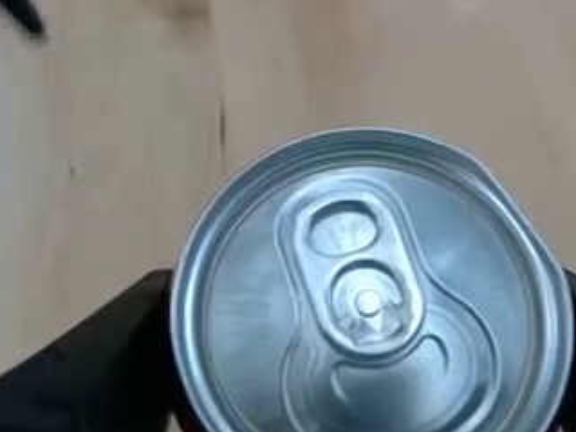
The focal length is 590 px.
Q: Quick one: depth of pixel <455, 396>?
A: 7.5 cm
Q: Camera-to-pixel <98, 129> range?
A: 34.4 cm
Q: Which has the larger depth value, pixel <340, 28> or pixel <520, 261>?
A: Pixel <340, 28>
